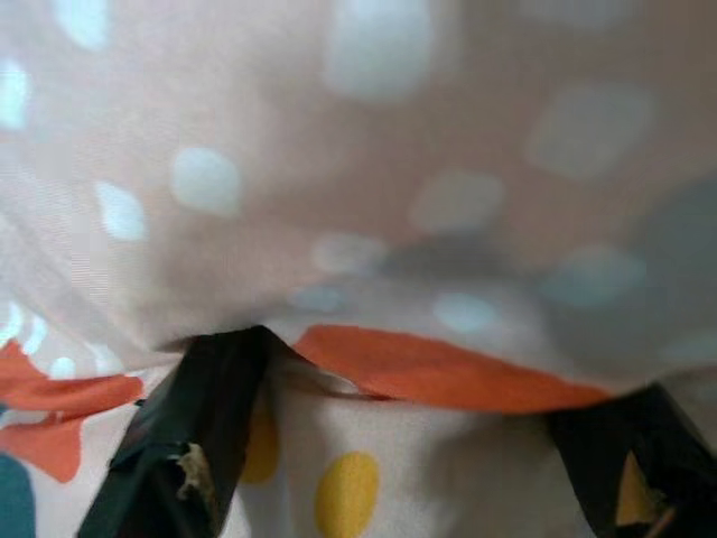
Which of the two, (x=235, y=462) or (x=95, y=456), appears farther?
(x=95, y=456)

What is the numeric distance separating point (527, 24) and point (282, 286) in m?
0.055

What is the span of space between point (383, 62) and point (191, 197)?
0.112 feet

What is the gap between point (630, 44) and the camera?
68 mm

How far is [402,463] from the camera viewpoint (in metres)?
0.086

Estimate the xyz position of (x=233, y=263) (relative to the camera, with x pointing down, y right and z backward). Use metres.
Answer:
(0.000, -0.019, -0.068)

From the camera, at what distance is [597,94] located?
0.074 metres

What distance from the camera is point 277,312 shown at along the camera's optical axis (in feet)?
0.247

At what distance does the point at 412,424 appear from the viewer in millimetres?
86

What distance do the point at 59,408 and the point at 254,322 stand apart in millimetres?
67

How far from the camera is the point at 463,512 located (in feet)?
0.274

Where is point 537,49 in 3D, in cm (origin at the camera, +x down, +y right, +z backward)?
(-3.3, 2.8, -7.1)

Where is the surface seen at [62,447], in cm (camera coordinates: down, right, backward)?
(4.6, -7.3, -11.1)

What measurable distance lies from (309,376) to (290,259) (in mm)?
24

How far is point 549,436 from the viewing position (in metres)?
0.085

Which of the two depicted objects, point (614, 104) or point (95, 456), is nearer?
point (614, 104)

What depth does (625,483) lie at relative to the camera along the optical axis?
2.65 inches

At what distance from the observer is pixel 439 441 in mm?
85

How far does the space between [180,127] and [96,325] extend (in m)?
0.053

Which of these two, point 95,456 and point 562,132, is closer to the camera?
point 562,132

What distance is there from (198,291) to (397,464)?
0.161ft
